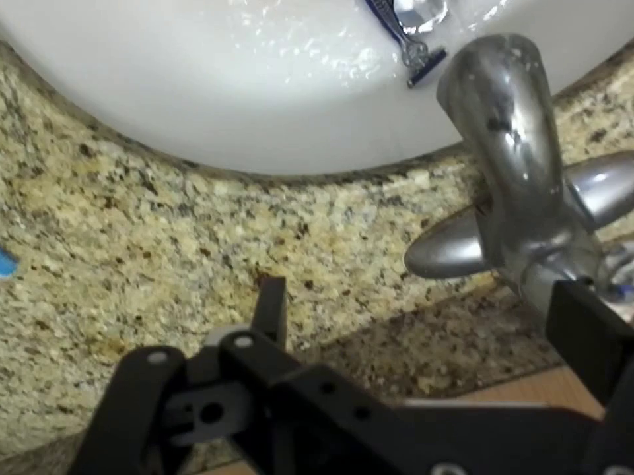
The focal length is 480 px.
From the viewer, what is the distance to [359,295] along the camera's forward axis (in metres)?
0.352

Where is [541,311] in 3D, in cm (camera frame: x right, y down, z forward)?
(11.2, 3.7, 23.9)

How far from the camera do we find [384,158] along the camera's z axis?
0.314m

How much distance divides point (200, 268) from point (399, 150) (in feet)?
0.517

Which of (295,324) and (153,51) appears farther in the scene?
(295,324)

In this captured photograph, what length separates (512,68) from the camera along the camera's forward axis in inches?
7.21

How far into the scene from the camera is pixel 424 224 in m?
0.312

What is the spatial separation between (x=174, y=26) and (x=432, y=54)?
0.195 m

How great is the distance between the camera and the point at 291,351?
388mm

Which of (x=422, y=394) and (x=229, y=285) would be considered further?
(x=229, y=285)

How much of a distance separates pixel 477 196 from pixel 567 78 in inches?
3.23

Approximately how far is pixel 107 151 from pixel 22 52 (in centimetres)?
6.6

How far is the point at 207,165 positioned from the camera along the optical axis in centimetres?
30.8

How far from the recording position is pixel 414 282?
34.3cm

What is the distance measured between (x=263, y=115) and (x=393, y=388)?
0.680ft

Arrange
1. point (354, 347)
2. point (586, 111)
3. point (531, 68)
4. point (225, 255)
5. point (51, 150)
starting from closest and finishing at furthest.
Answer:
point (531, 68) < point (586, 111) < point (51, 150) < point (225, 255) < point (354, 347)

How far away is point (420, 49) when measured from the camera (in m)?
0.381

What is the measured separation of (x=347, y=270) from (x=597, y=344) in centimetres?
21.4

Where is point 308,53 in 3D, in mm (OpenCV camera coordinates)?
(-7, -144, 379)

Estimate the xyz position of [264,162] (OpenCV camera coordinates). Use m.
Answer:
(-0.033, -0.048, 0.310)

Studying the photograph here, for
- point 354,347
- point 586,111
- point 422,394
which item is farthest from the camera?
point 354,347

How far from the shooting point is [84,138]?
27.9 centimetres
